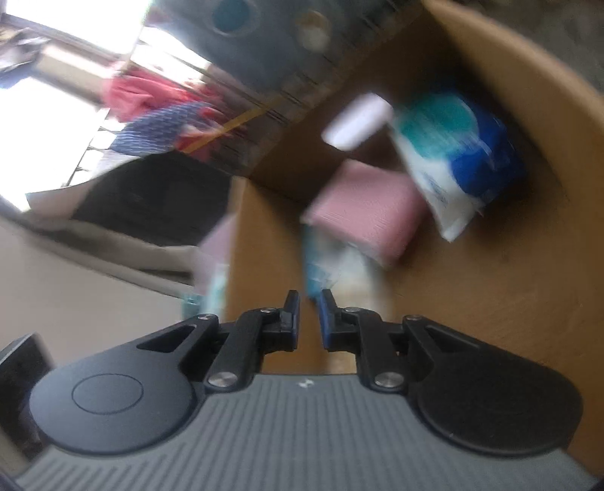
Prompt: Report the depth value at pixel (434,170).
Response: Approximately 17.0 centimeters.

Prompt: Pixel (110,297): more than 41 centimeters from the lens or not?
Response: Yes.

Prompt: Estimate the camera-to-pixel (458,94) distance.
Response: Approximately 17.5 centimeters.

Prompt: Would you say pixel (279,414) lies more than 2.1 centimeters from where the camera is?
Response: Yes.

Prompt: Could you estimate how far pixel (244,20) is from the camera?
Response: Approximately 89.6 centimeters.

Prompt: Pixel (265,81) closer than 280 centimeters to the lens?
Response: Yes.

